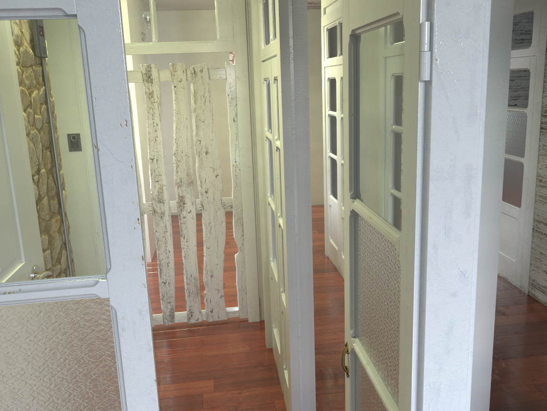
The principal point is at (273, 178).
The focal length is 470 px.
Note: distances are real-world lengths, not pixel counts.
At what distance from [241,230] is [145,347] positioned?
2961mm

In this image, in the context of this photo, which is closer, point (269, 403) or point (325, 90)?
point (269, 403)

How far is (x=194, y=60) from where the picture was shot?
6.91 metres

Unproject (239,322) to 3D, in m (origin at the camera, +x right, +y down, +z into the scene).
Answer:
(-0.29, 1.19, 3.95)

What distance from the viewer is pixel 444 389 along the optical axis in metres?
0.96

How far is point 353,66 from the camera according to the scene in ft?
4.20

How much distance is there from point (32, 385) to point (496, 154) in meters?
2.03

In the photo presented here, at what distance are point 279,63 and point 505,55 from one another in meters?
1.00

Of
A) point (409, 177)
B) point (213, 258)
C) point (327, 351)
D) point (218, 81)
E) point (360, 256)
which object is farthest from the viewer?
point (218, 81)

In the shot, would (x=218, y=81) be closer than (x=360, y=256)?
No

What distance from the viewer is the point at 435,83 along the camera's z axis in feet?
2.74

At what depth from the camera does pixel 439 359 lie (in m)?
0.95

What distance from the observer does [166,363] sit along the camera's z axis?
11.2 feet

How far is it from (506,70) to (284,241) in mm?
1250

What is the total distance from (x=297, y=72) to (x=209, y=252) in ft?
7.23

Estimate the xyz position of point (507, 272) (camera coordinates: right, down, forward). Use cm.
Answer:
(224, 90, 453)

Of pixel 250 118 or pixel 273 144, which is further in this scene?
pixel 250 118

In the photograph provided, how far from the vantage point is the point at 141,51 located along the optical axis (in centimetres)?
342

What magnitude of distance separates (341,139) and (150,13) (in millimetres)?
2046

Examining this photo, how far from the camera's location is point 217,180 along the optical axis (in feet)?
12.2

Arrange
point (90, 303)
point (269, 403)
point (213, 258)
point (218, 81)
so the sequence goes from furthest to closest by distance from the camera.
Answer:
point (218, 81), point (213, 258), point (269, 403), point (90, 303)

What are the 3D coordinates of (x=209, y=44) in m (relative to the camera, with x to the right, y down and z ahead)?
(-0.47, -0.99, 3.48)

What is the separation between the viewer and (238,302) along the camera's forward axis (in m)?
3.95
